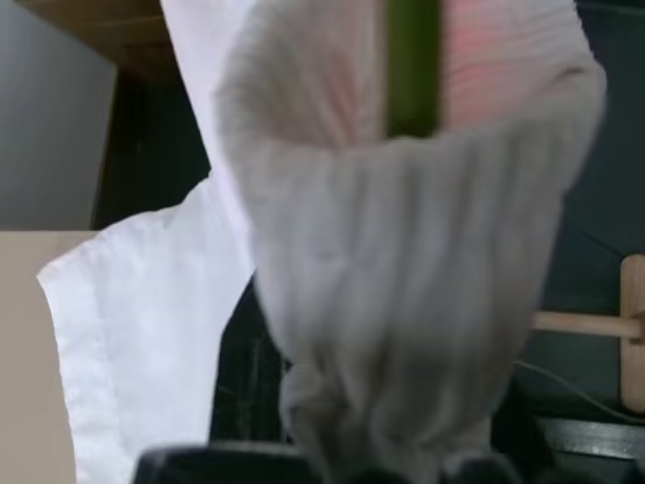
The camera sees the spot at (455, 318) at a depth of 9.5 centimetres.
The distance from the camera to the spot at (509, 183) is 10.5 centimetres.
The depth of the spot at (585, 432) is 86.2 centimetres.
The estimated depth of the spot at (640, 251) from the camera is 96.0 centimetres.
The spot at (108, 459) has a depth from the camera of 29.6 centimetres.
